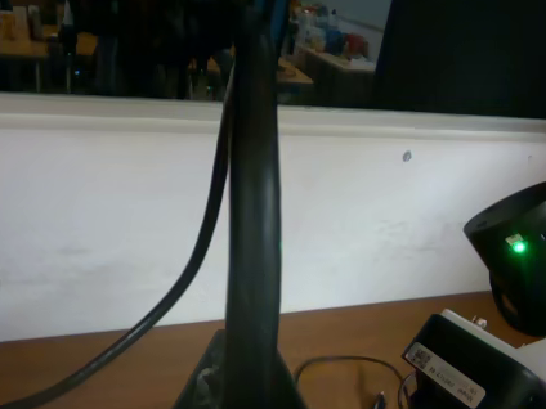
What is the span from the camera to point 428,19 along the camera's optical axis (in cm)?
68.6

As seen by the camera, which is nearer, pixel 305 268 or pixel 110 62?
pixel 110 62

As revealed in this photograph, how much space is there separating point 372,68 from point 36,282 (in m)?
0.632

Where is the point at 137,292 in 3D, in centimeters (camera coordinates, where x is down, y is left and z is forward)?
(14.7, 22.7, 68.4)

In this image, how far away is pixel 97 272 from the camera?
0.638 metres

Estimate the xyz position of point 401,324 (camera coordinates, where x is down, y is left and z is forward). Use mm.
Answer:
(242, -256, 853)

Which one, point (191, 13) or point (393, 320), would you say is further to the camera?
point (393, 320)

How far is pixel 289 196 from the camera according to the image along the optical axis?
2.238 ft

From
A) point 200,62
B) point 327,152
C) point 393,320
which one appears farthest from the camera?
point 393,320

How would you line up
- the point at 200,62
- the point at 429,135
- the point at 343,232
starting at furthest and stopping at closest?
the point at 343,232 > the point at 429,135 > the point at 200,62

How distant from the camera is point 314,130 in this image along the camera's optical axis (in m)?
0.638

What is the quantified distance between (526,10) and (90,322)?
91.1 cm

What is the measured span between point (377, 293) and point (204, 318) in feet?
1.203

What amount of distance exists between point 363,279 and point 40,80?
2.176 ft

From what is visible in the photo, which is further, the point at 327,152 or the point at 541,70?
the point at 541,70

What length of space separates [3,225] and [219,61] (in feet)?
1.261

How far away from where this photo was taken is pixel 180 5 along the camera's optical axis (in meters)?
0.563

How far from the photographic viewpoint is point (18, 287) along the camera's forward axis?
60.7 centimetres

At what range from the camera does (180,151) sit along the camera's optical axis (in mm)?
584

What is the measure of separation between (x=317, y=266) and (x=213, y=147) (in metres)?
0.322

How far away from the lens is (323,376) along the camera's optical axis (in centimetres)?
70.5

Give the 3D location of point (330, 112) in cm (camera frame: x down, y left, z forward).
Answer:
(-14.6, -9.0, 67.0)

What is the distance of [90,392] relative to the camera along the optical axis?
1.974 ft
